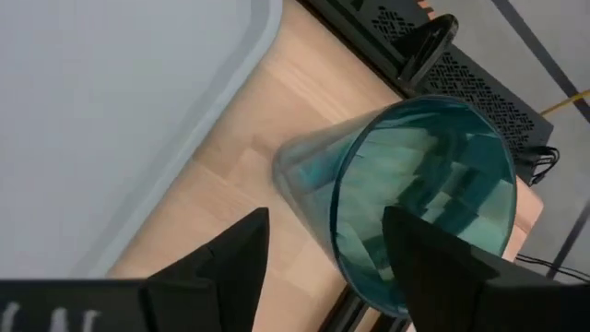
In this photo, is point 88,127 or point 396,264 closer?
point 396,264

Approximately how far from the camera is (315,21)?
0.236m

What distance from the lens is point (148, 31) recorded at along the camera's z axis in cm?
20.4

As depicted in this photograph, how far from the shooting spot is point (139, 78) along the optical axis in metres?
0.206

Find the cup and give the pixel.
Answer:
(419, 199)

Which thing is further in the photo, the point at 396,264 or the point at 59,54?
the point at 59,54

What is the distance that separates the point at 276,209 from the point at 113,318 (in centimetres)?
21.1

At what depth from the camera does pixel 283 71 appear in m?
0.235

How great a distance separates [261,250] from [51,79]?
0.198 metres

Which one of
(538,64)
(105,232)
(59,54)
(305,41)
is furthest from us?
(538,64)

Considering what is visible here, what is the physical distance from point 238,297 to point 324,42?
0.219 meters

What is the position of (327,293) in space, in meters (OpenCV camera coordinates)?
(0.029, 0.115, 0.272)

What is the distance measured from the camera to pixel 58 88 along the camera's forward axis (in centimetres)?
19.3

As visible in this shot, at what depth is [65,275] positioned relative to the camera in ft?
0.679

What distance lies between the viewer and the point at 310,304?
0.268 metres

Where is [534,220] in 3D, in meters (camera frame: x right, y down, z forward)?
(0.277, 0.062, 0.343)

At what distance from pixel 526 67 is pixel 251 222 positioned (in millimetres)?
1664

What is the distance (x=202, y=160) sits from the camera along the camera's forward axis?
0.225 metres
